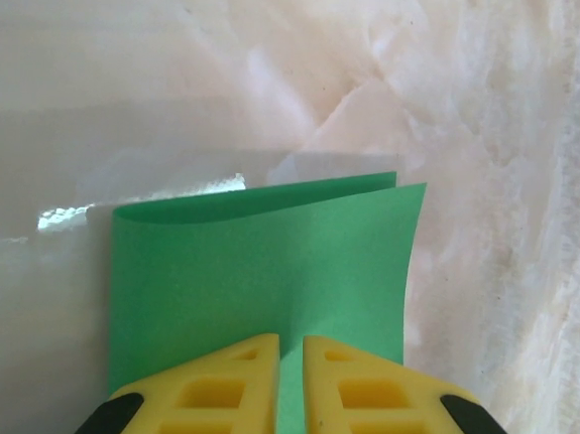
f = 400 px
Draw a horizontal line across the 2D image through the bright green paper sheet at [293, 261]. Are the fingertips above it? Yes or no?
no

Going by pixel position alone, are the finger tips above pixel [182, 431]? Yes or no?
yes

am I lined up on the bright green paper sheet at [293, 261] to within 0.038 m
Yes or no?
yes

